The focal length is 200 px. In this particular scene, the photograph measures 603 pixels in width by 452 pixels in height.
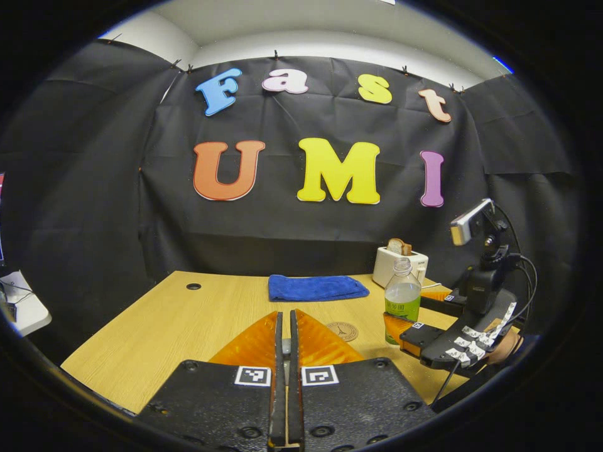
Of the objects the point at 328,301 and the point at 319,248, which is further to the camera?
the point at 319,248

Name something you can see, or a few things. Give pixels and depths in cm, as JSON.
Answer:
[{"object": "bottle", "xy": [402, 300], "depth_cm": 24.5}, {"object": "white toaster", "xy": [386, 265], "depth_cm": 66.8}, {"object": "round coaster", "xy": [342, 331], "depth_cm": 41.2}, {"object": "folded blue cloth", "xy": [316, 288], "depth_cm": 63.3}, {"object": "wooden table", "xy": [164, 326], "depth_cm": 33.4}]

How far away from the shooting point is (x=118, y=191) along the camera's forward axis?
559 mm

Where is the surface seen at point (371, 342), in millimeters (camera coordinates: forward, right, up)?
(359, 164, -291)

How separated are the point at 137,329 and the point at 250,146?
0.83m

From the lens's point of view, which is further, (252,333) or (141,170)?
(141,170)

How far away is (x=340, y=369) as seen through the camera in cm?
6.2

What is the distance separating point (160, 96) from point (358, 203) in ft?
3.99

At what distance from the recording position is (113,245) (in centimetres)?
53.6

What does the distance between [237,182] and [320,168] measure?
33.2 cm

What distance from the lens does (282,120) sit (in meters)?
0.77

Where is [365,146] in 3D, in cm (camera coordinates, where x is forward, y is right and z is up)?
(76.4, 28.0, 38.2)

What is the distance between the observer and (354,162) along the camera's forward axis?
76.4 centimetres

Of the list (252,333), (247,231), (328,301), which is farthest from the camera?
(247,231)

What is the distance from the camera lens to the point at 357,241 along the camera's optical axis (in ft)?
2.52

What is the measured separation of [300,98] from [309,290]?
0.93m

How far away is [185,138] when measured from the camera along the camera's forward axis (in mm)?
739

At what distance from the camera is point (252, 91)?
2.510 ft
